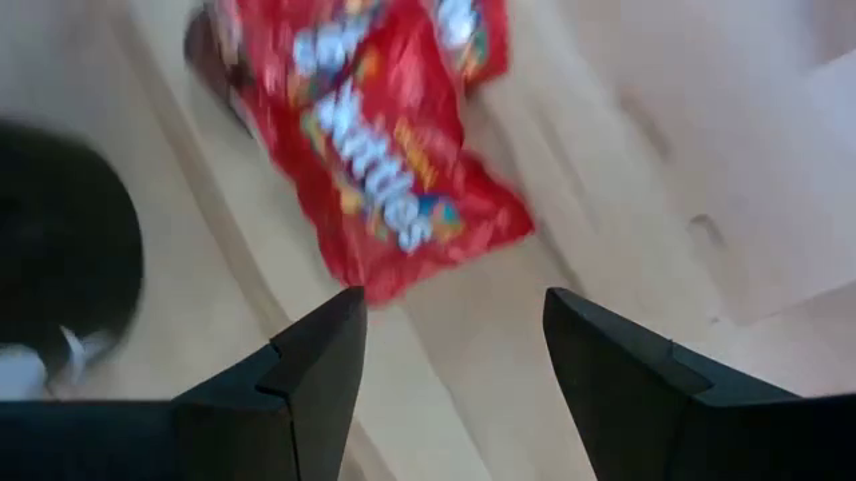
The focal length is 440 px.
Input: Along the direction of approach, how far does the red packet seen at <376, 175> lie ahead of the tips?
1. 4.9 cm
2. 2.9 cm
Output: 2
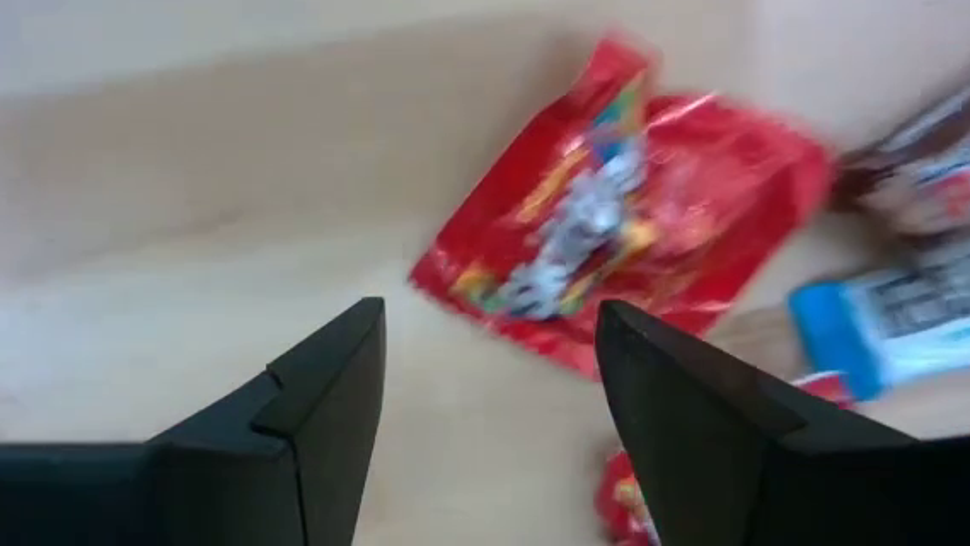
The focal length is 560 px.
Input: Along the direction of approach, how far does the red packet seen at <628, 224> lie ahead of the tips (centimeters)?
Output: 2.5 cm
